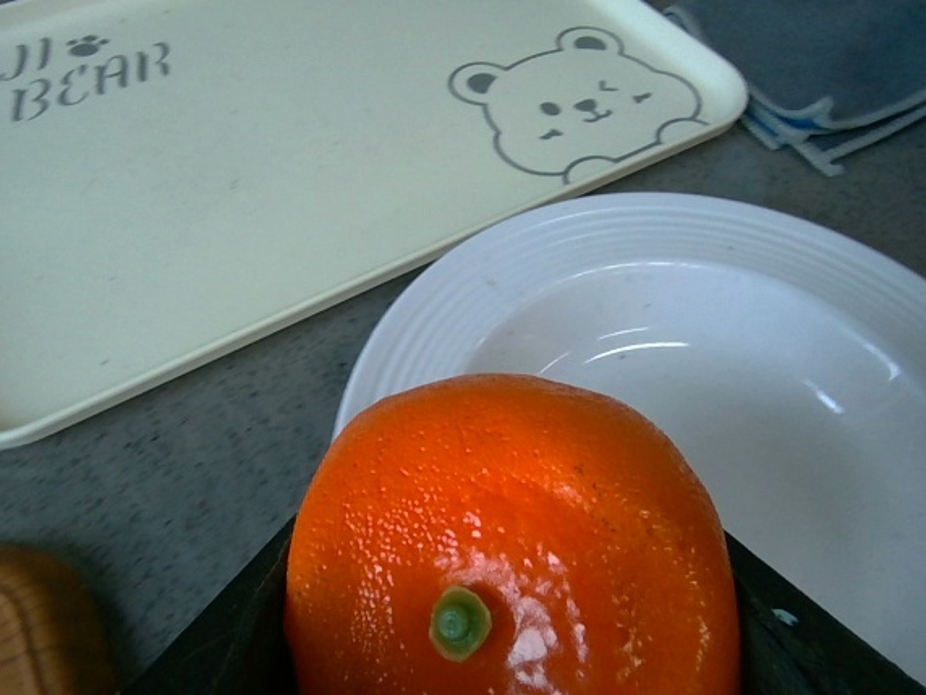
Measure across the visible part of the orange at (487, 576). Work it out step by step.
True size ≈ 5.3 cm
Opposite edges: (287, 576), (732, 576)
Size in pixels = 732 − 287 = 445 px
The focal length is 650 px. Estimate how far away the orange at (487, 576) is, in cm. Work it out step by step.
Depth = focal length × true size ÷ size in pixels = 650 × 5.3 ÷ 445 = 7.7 cm
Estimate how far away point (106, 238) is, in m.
0.26
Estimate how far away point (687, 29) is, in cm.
32.3
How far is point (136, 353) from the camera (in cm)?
22.9
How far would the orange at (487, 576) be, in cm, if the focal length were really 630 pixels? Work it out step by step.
Depth = focal length × true size ÷ size in pixels = 630 × 5.3 ÷ 445 = 7.5 cm
